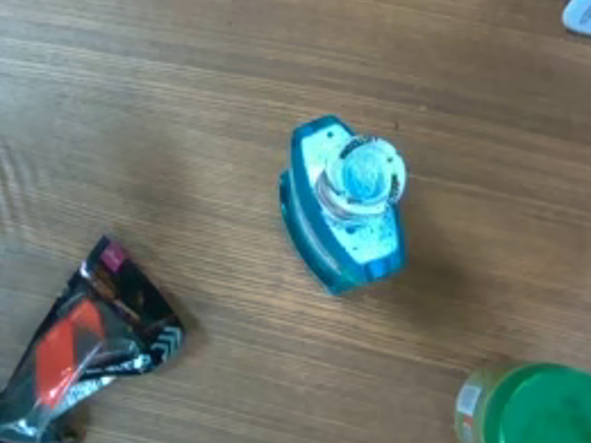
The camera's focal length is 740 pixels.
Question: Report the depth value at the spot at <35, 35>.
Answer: About 465 millimetres

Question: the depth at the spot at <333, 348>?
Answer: About 446 millimetres

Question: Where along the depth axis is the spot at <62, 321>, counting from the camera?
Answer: About 424 millimetres

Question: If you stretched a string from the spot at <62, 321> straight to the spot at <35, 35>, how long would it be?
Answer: About 188 millimetres

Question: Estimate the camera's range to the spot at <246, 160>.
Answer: About 460 millimetres

